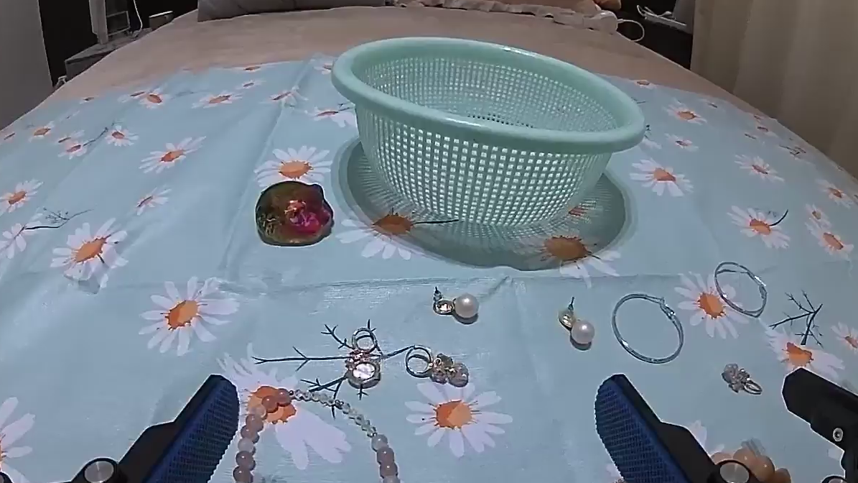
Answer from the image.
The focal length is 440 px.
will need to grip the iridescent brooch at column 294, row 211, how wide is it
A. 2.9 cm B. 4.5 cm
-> B
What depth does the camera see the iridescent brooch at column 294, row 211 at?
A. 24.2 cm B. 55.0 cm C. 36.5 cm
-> A
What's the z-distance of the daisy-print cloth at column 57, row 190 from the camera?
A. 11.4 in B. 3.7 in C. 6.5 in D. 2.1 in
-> A
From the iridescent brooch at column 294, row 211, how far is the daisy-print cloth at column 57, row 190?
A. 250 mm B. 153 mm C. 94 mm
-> A
